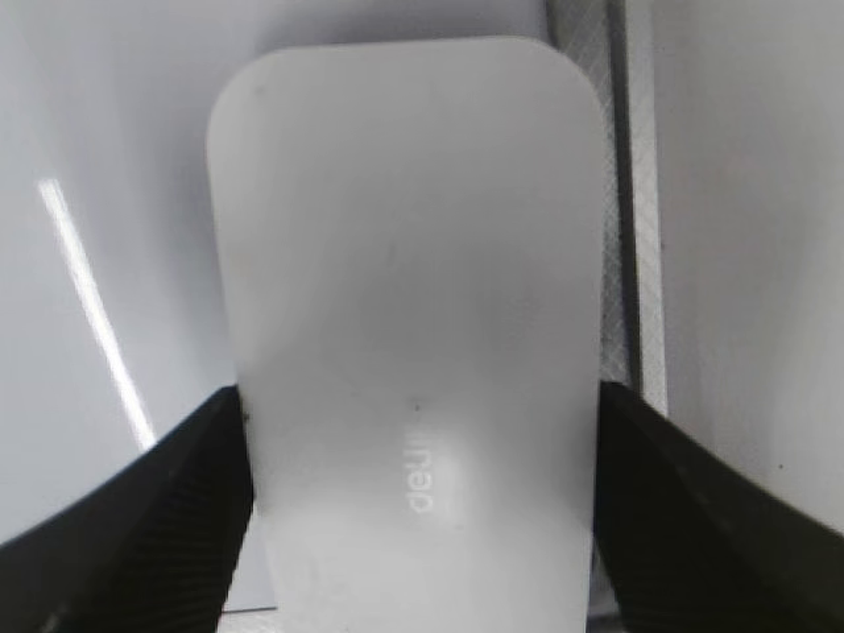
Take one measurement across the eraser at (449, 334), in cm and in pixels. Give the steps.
Physical span: about 6.0 cm
Endpoints: (232, 334), (599, 334)
Span in the image = 599 - 232 = 367 px
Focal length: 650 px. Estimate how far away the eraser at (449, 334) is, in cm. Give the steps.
Depth = focal length * physical span / span in the image = 650 * 6.0 / 367 = 10.6 cm
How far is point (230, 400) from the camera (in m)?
0.108
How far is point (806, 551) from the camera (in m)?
0.070
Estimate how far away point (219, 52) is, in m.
0.126
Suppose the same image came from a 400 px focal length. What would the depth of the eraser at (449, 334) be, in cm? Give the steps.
Depth = focal length * physical span / span in the image = 400 * 6.0 / 367 = 6.5 cm
